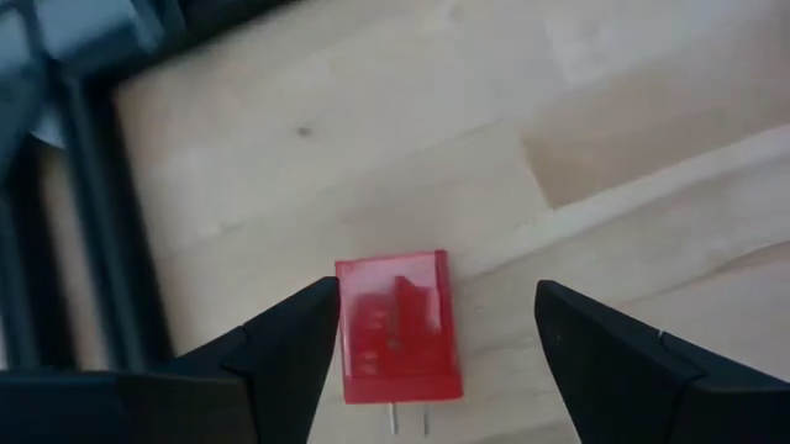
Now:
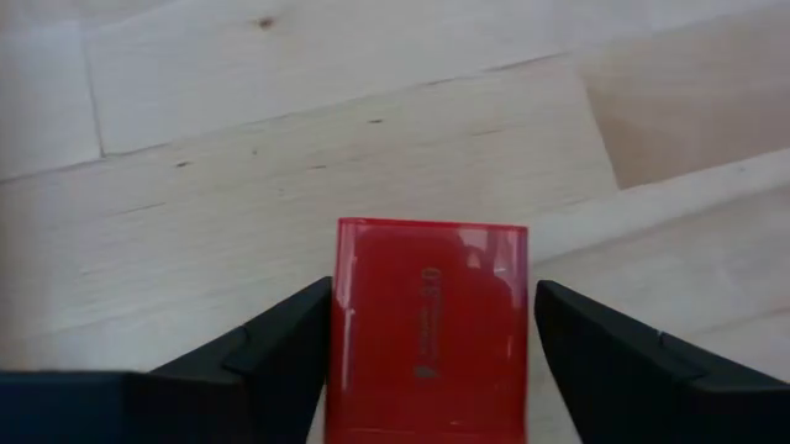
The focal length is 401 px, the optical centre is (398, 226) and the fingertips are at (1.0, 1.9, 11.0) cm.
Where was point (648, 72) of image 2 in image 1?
[569, 120]
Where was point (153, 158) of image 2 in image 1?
[250, 227]
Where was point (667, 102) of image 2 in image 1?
[585, 140]
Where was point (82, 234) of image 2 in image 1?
[215, 280]
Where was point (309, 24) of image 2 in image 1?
[331, 127]
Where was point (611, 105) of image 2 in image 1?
[544, 149]
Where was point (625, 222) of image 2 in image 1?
[557, 233]
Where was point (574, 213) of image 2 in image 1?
[520, 231]
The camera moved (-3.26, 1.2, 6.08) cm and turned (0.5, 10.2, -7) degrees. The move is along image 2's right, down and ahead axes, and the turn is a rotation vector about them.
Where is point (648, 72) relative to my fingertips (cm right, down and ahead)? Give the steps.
In image 1: (569, 120)
Lens distortion: small
Without the rotation = (569, 120) rotated by (-0.5, -10.2, 7) degrees = (500, 146)
Shift in x = 500 - 648 = -148 px
Pixels from centre = 500 - 398 = 102 px
Depth = (focal length * move right - pixels from centre * move ahead) / shift = (401 * (-3.26) - 102 * 6.08) / (-148) = (-1307.26 - 620.16) / (-148) = -1927.42 / (-148) = 13.0 cm
Right of the camera = (x - centre x) * depth / focal length = (648 - 398) * 13.0 / 401 = 8.1 cm
Down from the camera = (y - centre y) * depth / focal length = (72 - 226) * 13.0 / 401 = -5.0 cm
From the fingertips = (right, down, depth) - fingertips = (8.1, -5.0, 13.0) - (1.0, 1.9, 11.0) = (7.1, -6.9, 2.0) cm
Is that point where the fingertips would close? no
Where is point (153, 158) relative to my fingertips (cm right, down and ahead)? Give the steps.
In image 1: (250, 227)
Lens distortion: small
Without the rotation = (250, 227) rotated by (-0.5, -10.2, 7) degrees = (163, 206)
Shift in y = 206 - 158 = 48 px
Pixels from centre = 206 - 226 = -20 px
Depth = (focal length * move down - pixels from centre * move ahead) / shift = (401 * 1.2 - (-20) * 6.08) / 48 = (481.2 - (-121.6)) / 48 = 602.8 / 48 = 12.6 cm
Right of the camera = (x - centre x) * depth / focal length = (153 - 398) * 12.6 / 401 = -7.7 cm
Down from the camera = (y - centre y) * depth / focal length = (158 - 226) * 12.6 / 401 = -2.1 cm
From the fingertips = (right, down, depth) - fingertips = (-7.7, -2.1, 12.6) - (1.0, 1.9, 11.0) = (-8.7, -4.0, 1.6) cm
Is that point where the fingertips would close? no
